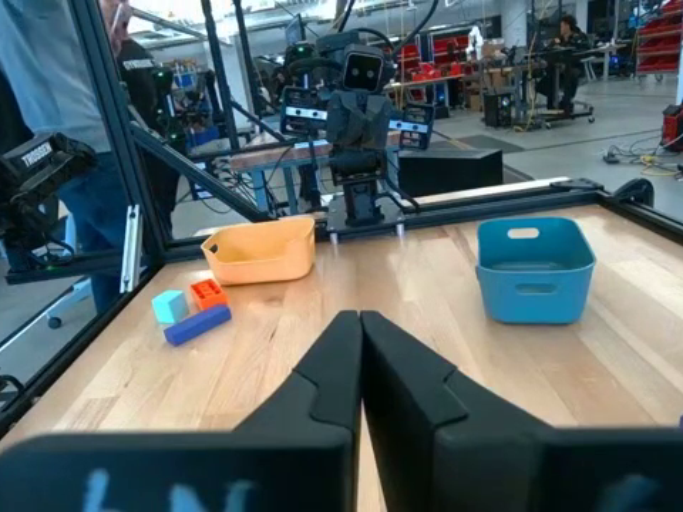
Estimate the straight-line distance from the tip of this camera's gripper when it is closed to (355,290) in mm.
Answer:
456

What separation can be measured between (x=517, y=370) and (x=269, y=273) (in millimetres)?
342

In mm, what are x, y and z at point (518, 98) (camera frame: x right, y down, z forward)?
(2048, -1825, 5394)

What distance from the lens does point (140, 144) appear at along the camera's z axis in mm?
705

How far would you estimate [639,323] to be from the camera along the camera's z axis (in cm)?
42.2

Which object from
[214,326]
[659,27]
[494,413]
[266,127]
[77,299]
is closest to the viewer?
[494,413]

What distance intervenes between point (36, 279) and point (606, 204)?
94.7 cm

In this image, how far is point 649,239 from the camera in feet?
1.912

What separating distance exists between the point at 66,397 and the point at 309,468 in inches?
19.53

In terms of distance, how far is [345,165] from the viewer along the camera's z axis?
2.364 ft

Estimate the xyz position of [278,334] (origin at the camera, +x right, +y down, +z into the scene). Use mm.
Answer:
(-68, 84, 490)

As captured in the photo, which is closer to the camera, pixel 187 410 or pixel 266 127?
pixel 187 410

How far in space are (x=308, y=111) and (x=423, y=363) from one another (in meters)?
0.527

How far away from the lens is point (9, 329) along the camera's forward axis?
8.384 feet

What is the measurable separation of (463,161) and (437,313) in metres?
2.258

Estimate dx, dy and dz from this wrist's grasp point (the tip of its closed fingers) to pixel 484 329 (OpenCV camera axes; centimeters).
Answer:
(13.1, 5.3, 33.9)

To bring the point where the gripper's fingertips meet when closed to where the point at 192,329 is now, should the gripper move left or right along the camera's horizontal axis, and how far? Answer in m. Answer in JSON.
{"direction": "left", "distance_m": 0.174}

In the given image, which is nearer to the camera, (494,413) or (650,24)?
(494,413)

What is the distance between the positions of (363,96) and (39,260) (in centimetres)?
63.2

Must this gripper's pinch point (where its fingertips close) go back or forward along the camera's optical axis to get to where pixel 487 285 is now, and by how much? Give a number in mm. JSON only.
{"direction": "forward", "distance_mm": 327}

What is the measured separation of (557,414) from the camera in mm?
334

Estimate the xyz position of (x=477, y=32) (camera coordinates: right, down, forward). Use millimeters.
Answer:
(1463, -2423, 4993)

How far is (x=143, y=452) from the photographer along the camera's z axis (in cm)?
3.3

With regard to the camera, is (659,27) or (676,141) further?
(659,27)

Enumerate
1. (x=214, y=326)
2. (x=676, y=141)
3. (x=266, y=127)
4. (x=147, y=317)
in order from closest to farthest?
(x=214, y=326) < (x=147, y=317) < (x=266, y=127) < (x=676, y=141)

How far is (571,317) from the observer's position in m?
0.431

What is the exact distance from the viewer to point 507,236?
0.554 meters
